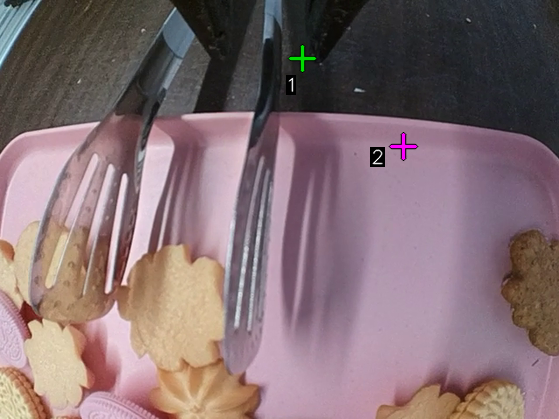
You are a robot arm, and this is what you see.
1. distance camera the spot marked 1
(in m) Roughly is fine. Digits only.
0.12
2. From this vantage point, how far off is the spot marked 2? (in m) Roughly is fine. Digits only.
0.11
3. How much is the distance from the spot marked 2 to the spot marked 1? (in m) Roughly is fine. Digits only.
0.06
